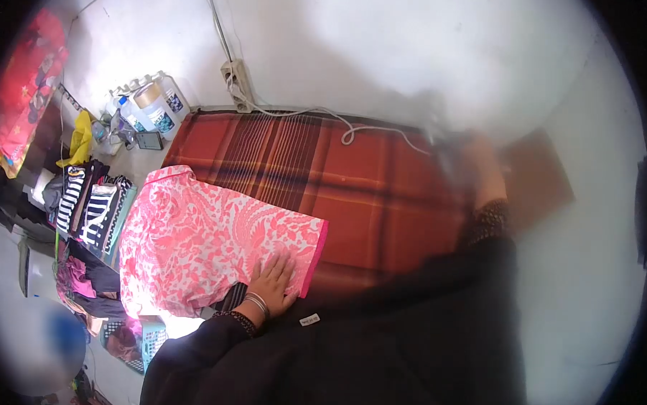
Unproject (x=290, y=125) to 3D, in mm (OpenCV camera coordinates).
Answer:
(-98, -235, 637)

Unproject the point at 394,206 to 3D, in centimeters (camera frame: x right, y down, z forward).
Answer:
(17.9, 0.9, 53.7)

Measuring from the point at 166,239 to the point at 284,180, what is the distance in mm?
368

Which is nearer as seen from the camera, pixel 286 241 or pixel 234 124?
pixel 286 241

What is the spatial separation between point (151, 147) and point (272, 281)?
69.5cm

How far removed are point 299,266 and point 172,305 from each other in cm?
31.6

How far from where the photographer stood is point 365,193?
0.562m

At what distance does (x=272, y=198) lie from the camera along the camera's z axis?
551 mm

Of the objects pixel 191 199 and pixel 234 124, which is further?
pixel 234 124

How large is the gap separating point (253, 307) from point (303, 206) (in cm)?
26.6

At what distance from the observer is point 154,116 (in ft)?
1.724

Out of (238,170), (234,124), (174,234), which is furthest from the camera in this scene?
(234,124)

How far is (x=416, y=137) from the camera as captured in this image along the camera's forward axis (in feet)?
1.921

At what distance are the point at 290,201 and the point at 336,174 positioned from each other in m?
0.139

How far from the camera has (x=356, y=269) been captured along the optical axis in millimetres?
474

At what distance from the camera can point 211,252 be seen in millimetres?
471

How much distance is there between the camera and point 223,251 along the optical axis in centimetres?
48.3

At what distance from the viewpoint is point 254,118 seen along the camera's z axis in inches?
25.99

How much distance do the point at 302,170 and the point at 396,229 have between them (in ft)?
0.938

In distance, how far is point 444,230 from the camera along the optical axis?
493mm

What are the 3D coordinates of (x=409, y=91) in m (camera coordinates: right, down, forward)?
(0.247, -0.317, 0.538)

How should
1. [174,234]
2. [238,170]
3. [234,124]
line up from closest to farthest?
[174,234], [238,170], [234,124]

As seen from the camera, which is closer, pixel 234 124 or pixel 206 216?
pixel 206 216
